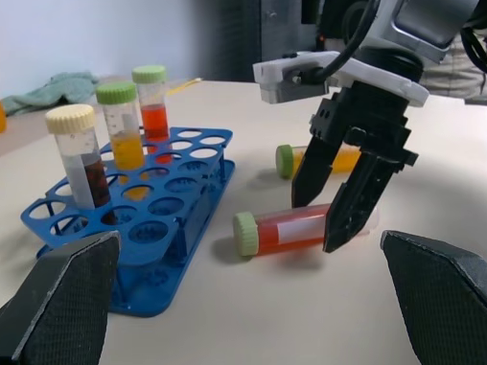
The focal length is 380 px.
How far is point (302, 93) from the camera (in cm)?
26.5
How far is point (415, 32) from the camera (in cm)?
23.4
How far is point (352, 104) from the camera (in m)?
0.250
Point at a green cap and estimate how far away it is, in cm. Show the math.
Pixel: (116, 92)
Endpoints: (96, 92), (135, 92)
Size in pixels = 135 - 96 = 39 px
Actual size ≈ 3.3 cm
Depth = focal length * actual size / size in pixels = 380 * 3.3 / 39 = 32.2 cm
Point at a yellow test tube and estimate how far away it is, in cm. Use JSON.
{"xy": [289, 156], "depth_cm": 41.0}
